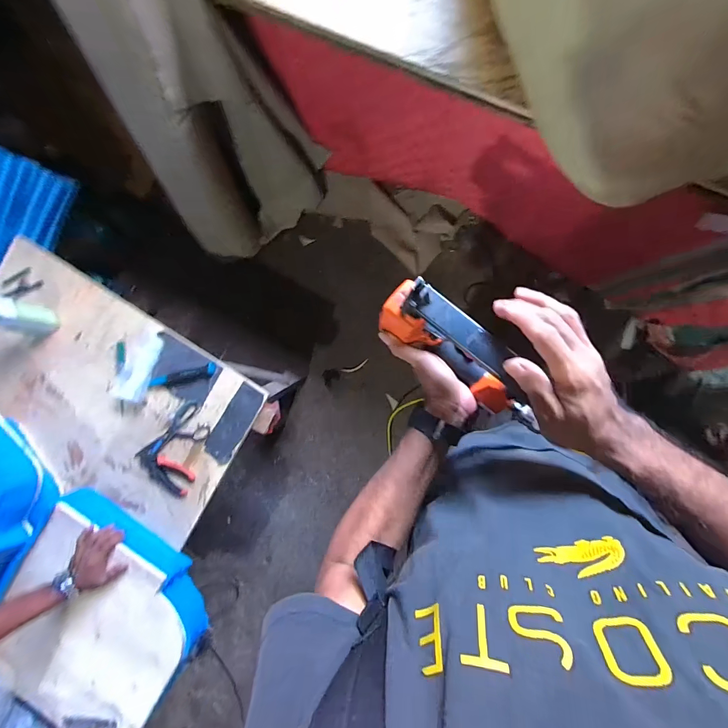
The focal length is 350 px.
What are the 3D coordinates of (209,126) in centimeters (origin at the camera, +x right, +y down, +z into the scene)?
(-46.9, -72.2, 106.0)

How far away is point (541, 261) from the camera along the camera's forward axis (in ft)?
4.725

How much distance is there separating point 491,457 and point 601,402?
0.616 ft

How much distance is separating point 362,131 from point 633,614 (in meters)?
1.415

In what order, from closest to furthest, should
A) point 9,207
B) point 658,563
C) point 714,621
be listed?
point 714,621
point 658,563
point 9,207

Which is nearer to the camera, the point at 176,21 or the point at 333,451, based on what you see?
the point at 176,21

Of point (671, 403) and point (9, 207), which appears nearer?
point (9, 207)

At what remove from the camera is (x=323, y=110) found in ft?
3.842

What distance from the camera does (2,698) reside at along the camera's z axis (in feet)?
2.810

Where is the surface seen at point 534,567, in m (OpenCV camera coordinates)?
(0.126, 0.151, 0.258)

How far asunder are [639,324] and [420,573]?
1447 millimetres

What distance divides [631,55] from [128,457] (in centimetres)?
132.3

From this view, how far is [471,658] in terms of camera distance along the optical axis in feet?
0.648

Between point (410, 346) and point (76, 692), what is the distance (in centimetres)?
131.7

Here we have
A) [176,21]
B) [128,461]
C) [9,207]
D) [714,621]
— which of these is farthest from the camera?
[9,207]

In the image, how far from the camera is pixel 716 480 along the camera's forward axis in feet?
0.978

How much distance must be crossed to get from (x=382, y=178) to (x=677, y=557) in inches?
56.43

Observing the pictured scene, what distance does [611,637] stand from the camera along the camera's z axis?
204 mm

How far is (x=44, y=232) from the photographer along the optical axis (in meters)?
1.210

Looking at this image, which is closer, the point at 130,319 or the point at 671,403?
the point at 130,319

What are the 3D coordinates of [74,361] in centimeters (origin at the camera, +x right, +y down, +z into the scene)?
(-87.2, -0.8, 105.4)

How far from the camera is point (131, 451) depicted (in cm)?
101.9

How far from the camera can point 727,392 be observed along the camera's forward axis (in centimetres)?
117.8
